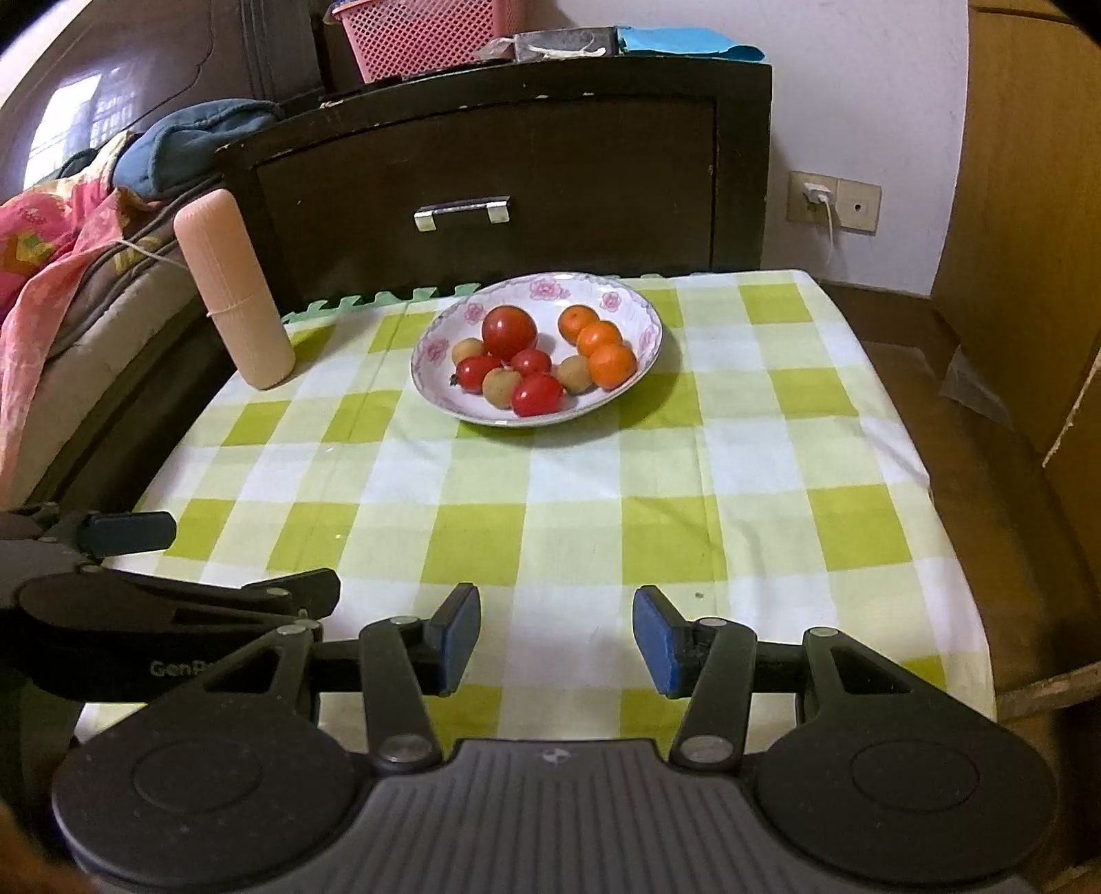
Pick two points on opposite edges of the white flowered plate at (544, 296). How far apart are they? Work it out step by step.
Physical size ≈ 18.3 cm
Edge pixels: (414, 381), (659, 320)
Size in pixels = √((659 − 414)² + (381 − 320)²) = 252 px
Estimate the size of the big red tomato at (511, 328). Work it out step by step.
Physical size ≈ 4.0 cm
Edge pixels: (484, 345), (530, 317)
Size in pixels = √((530 − 484)² + (345 − 317)²) = 54 px
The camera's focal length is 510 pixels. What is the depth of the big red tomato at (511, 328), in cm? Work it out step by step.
Depth = focal length × physical size / size in pixels = 510 × 4.0 / 54 = 37.8 cm
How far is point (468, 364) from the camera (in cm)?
35.7
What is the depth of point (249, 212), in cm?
44.1
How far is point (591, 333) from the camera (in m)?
0.354
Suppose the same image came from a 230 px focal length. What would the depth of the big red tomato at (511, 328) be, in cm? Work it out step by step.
Depth = focal length × physical size / size in pixels = 230 × 4.0 / 54 = 17.0 cm
